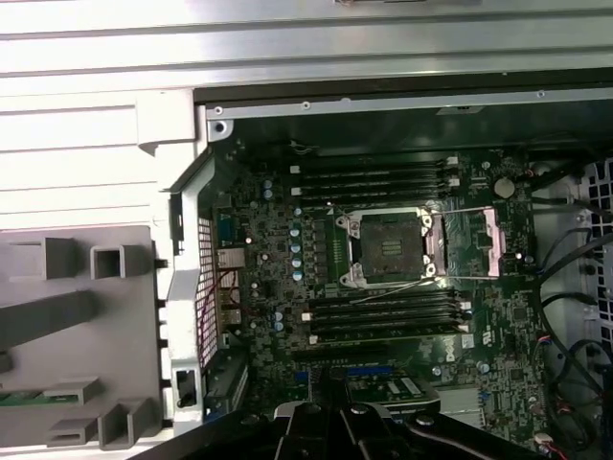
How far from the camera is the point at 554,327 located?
1.248 ft

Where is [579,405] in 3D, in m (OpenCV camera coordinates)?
(0.263, 0.163, 0.359)

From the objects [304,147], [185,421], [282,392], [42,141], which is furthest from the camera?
[42,141]

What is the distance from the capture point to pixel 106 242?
373 millimetres

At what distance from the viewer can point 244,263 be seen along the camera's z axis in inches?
13.11

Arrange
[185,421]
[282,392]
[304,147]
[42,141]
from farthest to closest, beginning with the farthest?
[42,141] → [282,392] → [304,147] → [185,421]

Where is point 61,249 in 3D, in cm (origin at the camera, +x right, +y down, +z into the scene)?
(-22.9, 1.4, 35.3)

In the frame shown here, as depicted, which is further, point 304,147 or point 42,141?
point 42,141

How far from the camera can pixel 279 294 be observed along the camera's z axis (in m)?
0.36

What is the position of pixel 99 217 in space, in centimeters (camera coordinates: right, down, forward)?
(-20.7, -1.8, 37.9)

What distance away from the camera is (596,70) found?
218 millimetres

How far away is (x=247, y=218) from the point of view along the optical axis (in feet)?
1.19

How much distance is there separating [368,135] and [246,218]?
140mm

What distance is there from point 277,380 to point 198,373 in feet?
0.54

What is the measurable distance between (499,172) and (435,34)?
15.9 cm

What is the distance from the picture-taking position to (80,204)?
0.38 m

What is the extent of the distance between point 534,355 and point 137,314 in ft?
1.26

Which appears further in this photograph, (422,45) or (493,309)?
(422,45)

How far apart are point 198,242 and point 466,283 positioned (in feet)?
0.86

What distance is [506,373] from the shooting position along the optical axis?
364 millimetres

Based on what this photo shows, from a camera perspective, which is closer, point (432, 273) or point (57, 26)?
point (432, 273)

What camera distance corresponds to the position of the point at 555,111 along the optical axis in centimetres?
24.3

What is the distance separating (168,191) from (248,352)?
0.20 m
